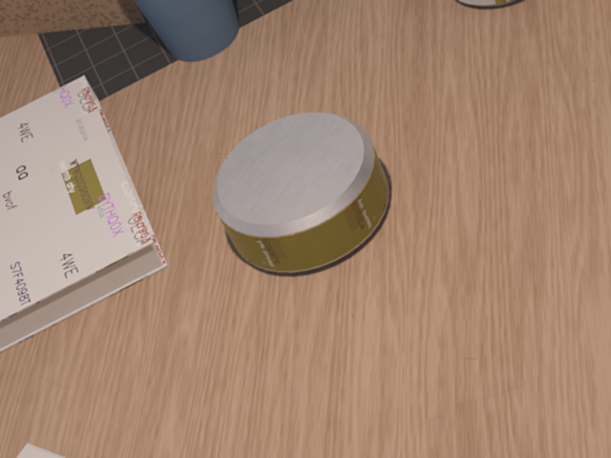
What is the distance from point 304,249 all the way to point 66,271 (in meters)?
0.130

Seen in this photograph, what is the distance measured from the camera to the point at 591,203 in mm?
610

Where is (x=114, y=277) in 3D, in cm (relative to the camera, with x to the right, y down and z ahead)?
(-9.8, 2.5, 66.8)

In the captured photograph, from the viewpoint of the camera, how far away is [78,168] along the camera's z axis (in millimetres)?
722

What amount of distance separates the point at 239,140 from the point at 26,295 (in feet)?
0.488

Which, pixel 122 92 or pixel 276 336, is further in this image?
pixel 122 92

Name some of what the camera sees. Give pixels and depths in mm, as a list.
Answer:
- can (301, 191): 627 mm

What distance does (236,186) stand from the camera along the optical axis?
0.645 metres

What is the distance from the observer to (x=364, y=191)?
624mm

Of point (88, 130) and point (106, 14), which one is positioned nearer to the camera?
point (88, 130)

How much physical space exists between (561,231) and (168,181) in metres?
0.230

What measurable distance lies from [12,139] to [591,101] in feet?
1.095

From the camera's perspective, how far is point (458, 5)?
744 mm

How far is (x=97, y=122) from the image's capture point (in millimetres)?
746

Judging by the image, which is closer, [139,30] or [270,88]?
[270,88]

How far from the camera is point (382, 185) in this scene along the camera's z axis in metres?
0.641

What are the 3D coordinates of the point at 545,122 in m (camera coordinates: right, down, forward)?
(0.122, -0.054, 0.657)

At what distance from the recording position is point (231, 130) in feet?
2.406
